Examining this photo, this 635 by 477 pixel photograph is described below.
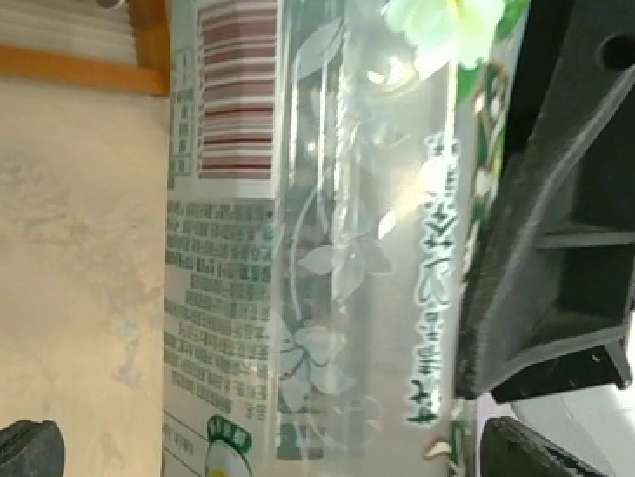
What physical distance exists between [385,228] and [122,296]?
1.756ft

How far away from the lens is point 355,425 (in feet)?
0.373

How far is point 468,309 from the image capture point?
0.409ft

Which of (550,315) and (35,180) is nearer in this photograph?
(550,315)

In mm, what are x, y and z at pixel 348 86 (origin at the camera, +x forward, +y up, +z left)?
(112, 22, -4)

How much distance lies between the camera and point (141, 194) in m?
0.656

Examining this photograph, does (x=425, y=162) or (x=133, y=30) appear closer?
(x=425, y=162)

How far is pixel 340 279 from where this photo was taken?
113 millimetres

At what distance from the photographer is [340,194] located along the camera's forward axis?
0.113m

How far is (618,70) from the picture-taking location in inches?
6.13

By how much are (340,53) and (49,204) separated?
0.504m

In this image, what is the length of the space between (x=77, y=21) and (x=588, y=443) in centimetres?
50.5

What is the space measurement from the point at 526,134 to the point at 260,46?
6.6 centimetres

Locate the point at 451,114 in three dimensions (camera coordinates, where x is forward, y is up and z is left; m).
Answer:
(0.115, 0.018, -0.020)

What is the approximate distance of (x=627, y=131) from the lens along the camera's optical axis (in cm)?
17.4

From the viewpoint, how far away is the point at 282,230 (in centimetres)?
11.3

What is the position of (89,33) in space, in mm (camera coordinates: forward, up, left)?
(628, 166, 188)

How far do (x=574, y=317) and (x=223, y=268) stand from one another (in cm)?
9.7

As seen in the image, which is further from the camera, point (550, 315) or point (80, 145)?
point (80, 145)

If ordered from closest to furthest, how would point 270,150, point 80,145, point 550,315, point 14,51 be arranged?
point 270,150 → point 550,315 → point 14,51 → point 80,145

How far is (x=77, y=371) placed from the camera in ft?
1.858

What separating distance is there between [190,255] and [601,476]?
7.2 cm

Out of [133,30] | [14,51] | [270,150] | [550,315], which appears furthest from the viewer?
[133,30]
